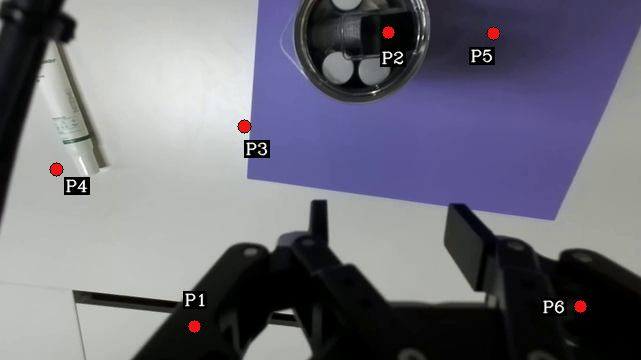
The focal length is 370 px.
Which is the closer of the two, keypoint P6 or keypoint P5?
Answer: keypoint P6
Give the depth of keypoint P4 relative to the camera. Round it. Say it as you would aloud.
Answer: thirty-eight centimetres
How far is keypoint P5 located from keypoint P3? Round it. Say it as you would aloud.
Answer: twenty-four centimetres
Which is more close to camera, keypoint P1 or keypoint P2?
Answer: keypoint P1
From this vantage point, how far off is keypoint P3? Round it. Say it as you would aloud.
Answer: thirty-six centimetres
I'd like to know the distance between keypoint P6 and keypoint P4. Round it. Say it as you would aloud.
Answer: forty-five centimetres
